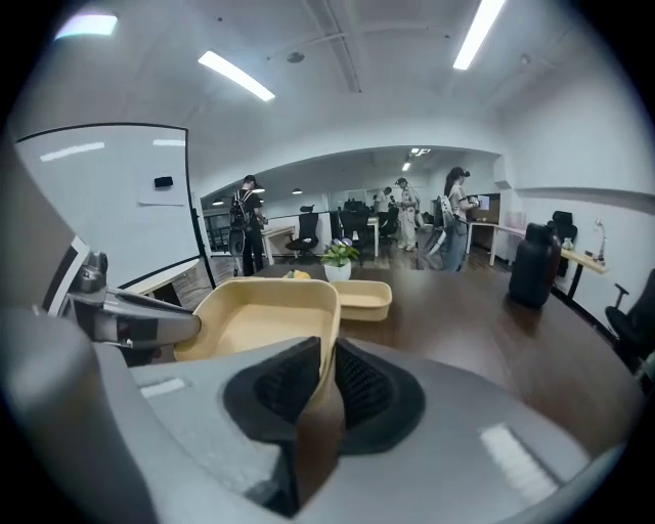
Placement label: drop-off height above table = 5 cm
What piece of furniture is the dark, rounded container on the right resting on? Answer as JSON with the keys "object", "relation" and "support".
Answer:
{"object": "dark rounded container", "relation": "on", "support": "brown table"}
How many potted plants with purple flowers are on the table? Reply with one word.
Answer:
One
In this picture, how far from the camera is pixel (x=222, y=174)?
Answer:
3.45 m
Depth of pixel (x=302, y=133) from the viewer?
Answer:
2.59 m
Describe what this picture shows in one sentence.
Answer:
A gripper holds the edge of a beige tray over a dark brown table in an office, with a potted plant on the table and several people standing in the background.
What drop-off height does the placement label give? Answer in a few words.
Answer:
5 cm
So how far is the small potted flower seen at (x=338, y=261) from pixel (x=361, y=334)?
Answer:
0.24 m
